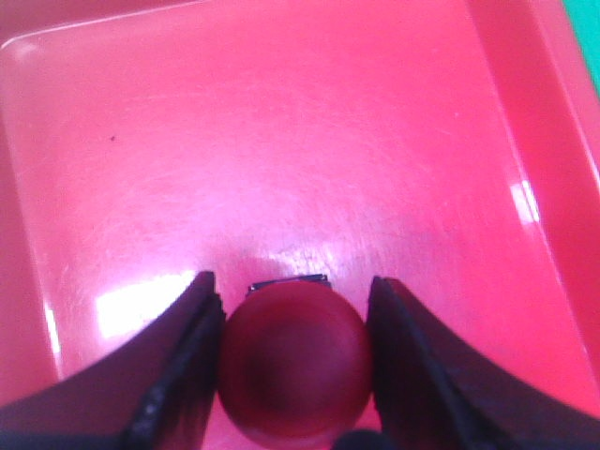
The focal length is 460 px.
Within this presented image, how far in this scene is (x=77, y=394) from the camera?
0.212ft

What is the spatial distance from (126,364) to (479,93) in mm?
196

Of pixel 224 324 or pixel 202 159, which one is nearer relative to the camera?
pixel 224 324

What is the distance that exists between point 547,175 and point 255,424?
0.540ft

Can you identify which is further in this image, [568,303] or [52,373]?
[568,303]

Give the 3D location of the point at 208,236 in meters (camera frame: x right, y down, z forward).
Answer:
(-0.039, 0.014, 0.194)

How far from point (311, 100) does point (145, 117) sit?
2.89 inches

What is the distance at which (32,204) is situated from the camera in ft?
0.622

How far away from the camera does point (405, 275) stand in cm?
19.8

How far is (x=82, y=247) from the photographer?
189mm

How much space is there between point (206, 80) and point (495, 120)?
0.133m

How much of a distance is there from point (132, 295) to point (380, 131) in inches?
5.01

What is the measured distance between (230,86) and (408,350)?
15.3 cm

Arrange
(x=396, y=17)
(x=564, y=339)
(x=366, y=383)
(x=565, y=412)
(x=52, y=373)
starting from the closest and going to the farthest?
1. (x=565, y=412)
2. (x=366, y=383)
3. (x=52, y=373)
4. (x=564, y=339)
5. (x=396, y=17)

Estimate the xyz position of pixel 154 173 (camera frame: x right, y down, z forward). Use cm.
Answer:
(-6.3, -1.3, 19.7)

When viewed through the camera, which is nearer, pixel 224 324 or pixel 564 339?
pixel 224 324

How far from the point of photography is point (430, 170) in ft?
0.680

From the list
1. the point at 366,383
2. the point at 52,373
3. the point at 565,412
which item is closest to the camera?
the point at 565,412

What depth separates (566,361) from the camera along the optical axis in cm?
19.6

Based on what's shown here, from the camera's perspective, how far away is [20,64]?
20.1 cm

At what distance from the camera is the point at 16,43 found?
7.92 inches

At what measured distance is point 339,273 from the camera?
195 millimetres

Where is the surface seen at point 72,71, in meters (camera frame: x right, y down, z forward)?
(-0.099, -0.058, 0.202)
